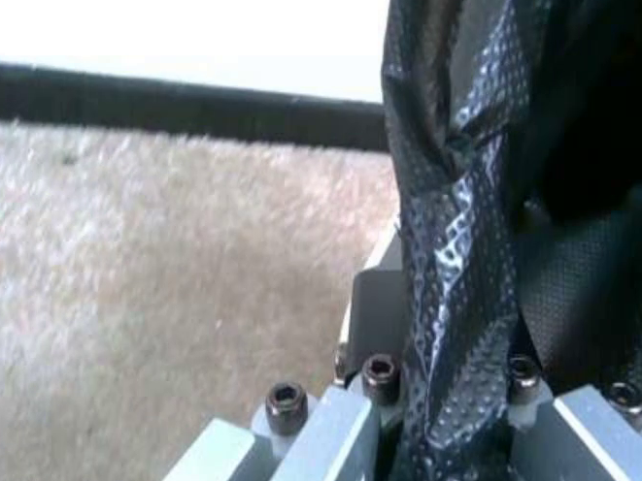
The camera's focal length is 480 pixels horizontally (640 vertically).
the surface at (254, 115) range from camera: 0.49 m
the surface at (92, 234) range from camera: 0.44 m
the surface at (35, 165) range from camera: 0.46 m
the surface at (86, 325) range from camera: 0.41 m
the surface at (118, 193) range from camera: 0.46 m
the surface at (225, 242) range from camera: 0.46 m
